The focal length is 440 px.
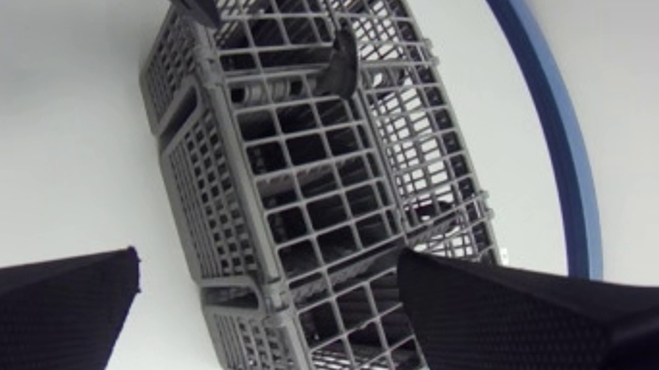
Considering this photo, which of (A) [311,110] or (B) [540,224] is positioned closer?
(A) [311,110]

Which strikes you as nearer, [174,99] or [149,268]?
[174,99]

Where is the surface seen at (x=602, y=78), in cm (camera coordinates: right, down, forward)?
(44.5, -15.8, 59.2)

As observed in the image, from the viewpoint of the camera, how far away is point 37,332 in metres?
0.057

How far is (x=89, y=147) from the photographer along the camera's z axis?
0.246 m

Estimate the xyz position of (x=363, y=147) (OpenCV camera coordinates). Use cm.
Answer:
(1.6, -1.8, 21.1)

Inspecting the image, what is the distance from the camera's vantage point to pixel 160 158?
0.869 ft

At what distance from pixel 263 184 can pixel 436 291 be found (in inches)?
4.26

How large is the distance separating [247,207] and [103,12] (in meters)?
0.209

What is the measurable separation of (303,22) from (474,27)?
415 mm

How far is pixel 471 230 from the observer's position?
24.6cm

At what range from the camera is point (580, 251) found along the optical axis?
135 millimetres

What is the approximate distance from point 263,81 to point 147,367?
0.185 m

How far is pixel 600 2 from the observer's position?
57.8cm

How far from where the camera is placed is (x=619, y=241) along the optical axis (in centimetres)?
57.2

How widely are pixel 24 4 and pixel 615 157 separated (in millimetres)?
756

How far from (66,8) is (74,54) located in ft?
0.130

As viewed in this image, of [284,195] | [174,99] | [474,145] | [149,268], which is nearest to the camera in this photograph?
[284,195]

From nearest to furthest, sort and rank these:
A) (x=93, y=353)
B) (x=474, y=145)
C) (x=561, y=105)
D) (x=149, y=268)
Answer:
(x=93, y=353) → (x=561, y=105) → (x=149, y=268) → (x=474, y=145)

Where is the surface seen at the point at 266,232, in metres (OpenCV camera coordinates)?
(-0.025, 0.019, 0.173)

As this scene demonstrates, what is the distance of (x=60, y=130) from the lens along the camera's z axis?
0.777 ft

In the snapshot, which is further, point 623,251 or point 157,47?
point 623,251

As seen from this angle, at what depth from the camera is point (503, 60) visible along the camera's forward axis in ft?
1.858
